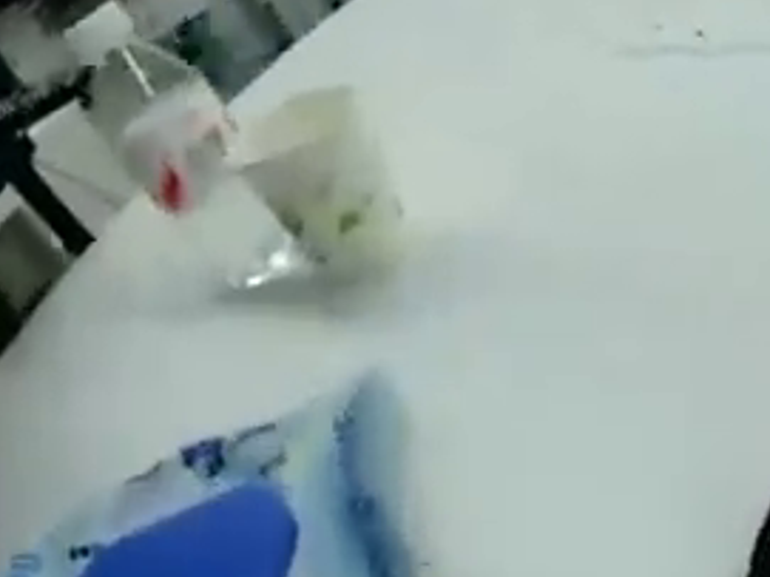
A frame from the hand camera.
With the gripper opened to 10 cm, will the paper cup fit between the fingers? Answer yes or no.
Yes.
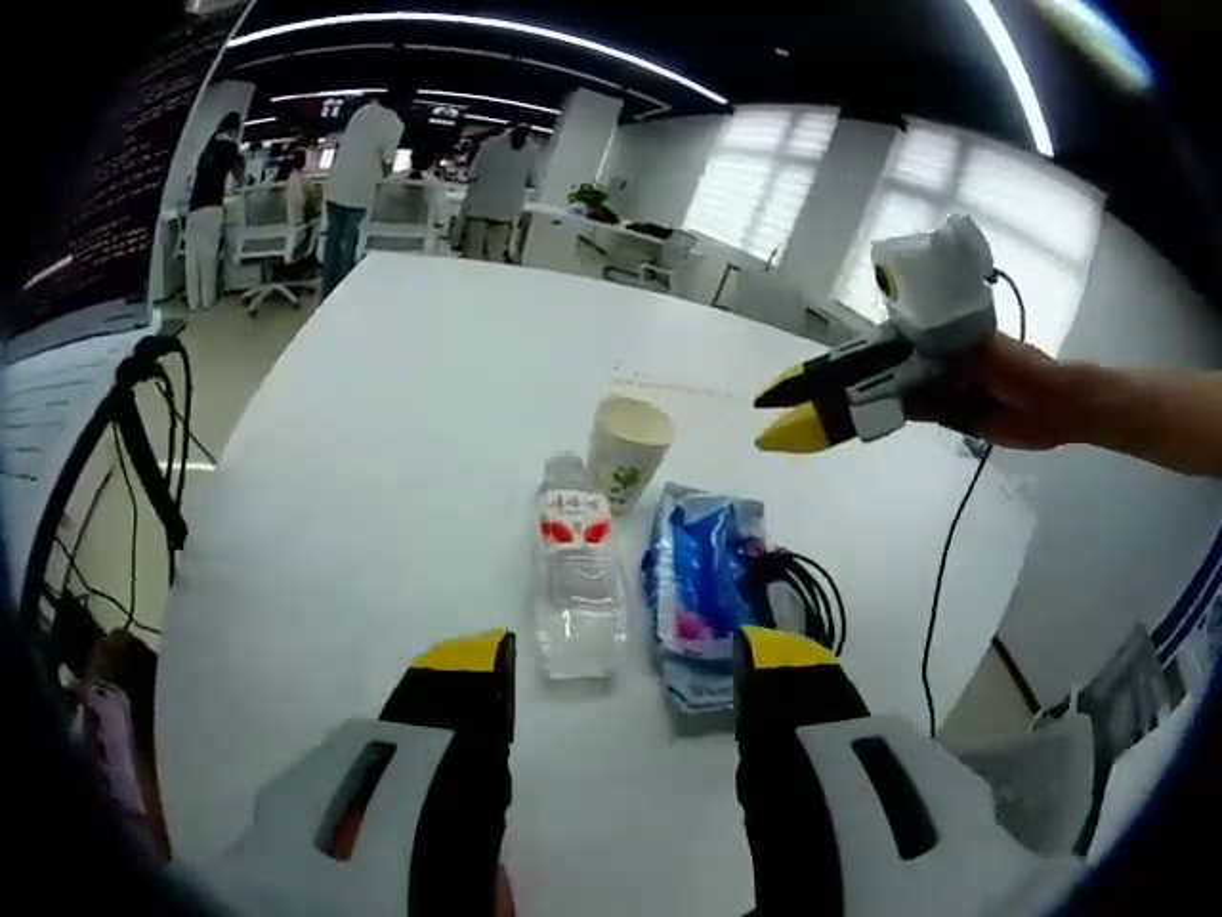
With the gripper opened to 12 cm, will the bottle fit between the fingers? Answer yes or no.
Yes.
